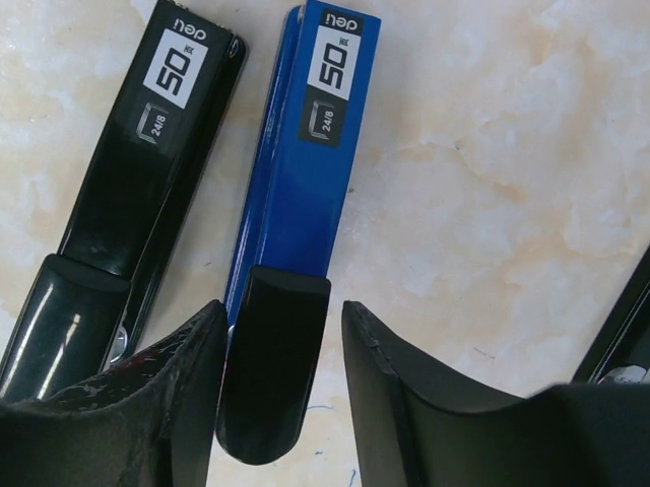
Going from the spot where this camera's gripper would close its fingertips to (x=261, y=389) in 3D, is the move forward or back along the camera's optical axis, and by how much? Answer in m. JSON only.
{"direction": "back", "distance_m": 0.024}

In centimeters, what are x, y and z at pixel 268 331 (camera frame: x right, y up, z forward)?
(-1.6, -2.5, 12.3)

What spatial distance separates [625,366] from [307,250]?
17.7 centimetres

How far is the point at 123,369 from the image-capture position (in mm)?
84

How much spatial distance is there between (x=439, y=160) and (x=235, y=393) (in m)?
0.12

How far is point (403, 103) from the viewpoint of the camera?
173mm

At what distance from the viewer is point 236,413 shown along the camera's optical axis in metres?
0.12

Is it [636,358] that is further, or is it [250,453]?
[636,358]

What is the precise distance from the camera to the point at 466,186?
18.6 centimetres

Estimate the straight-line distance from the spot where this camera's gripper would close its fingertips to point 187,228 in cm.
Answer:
5.9

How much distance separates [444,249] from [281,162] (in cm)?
9.7

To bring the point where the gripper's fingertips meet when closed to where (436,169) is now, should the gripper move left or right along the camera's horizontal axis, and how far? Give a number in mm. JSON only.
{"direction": "right", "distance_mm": 58}

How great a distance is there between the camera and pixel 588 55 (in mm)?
175

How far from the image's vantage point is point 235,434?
0.12 meters

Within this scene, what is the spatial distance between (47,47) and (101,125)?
1.24 inches

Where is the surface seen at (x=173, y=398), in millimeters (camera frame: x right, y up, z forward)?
(-28, -29, 79)

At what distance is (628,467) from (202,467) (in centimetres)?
9.8

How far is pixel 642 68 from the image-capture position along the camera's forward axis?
0.590ft

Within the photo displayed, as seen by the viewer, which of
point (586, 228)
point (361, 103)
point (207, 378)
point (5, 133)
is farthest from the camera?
point (586, 228)

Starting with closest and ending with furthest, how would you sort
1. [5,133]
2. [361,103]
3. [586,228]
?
[361,103] < [5,133] < [586,228]

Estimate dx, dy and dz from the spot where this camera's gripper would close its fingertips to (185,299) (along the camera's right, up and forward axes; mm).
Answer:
(-47, -3, 39)

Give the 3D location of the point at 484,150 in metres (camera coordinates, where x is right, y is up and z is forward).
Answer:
(0.065, 0.038, 0.183)

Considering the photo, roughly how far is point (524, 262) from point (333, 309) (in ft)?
0.29

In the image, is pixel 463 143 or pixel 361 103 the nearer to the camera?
pixel 361 103

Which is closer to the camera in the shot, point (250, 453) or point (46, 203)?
point (250, 453)

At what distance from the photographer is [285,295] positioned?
0.403 feet

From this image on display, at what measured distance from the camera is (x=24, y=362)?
11.8 centimetres
